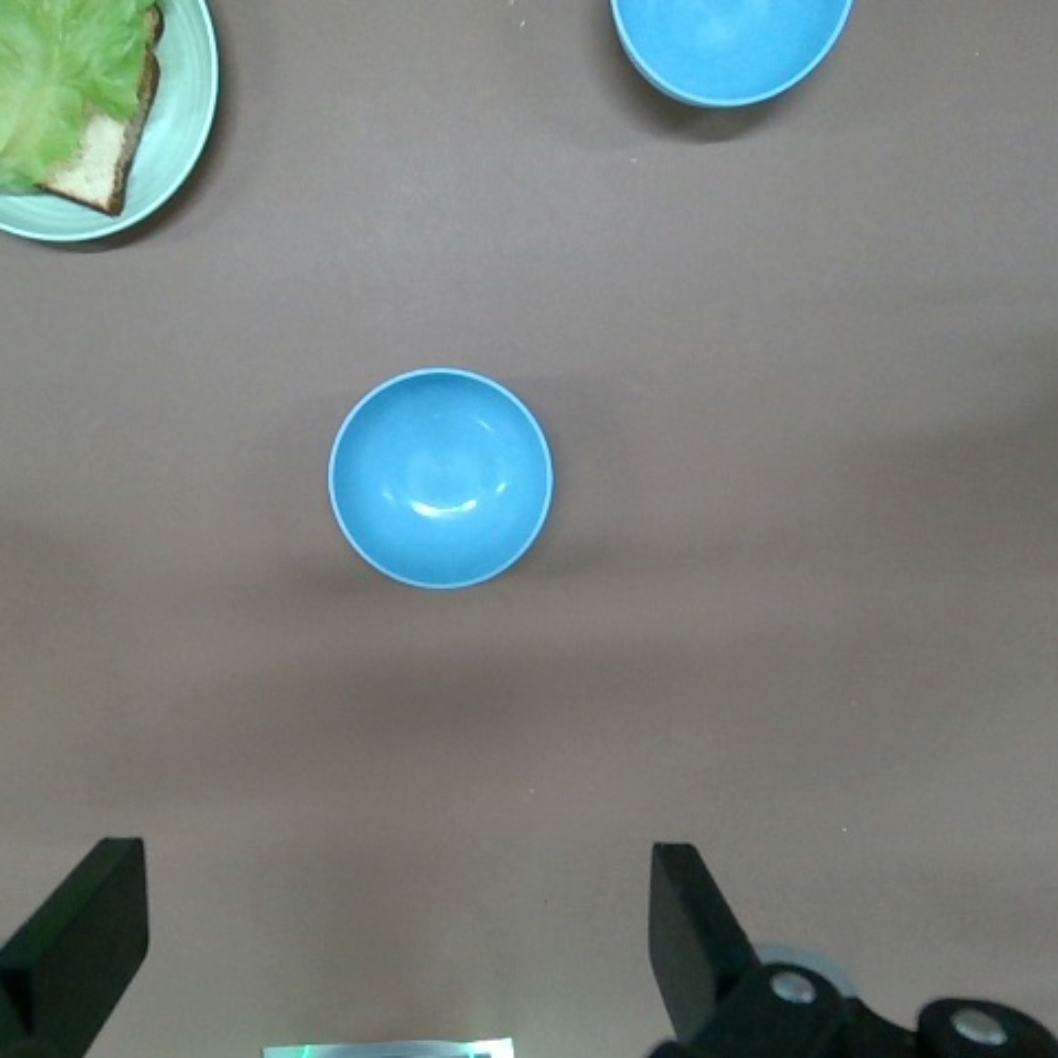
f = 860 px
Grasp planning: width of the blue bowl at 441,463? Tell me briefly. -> Edge to edge, the blue bowl at 441,463 spans 13.5 centimeters.
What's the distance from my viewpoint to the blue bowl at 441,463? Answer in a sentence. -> The scene depth at the blue bowl at 441,463 is 54.8 centimeters.
